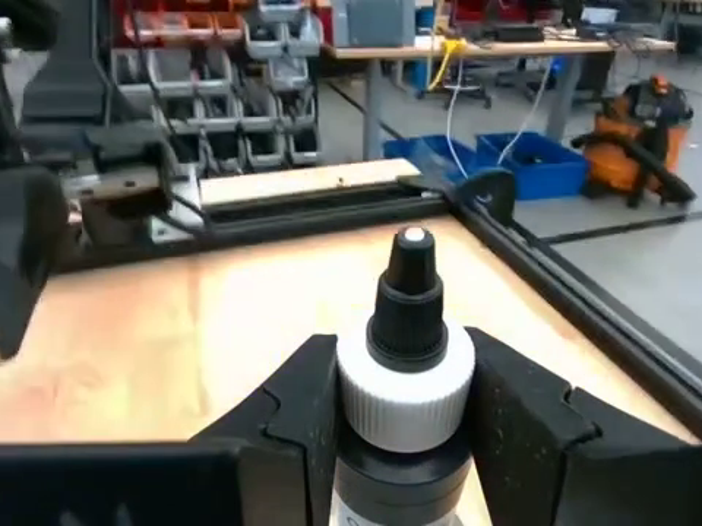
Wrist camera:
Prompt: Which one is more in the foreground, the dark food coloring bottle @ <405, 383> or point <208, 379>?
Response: dark food coloring bottle @ <405, 383>

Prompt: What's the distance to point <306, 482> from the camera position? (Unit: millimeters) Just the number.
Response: 66

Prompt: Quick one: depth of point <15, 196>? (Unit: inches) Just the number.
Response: 7.5

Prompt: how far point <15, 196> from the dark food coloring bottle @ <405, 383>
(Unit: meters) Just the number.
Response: 0.188

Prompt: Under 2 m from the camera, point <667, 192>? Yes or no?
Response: No

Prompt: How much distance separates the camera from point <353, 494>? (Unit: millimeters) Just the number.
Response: 94

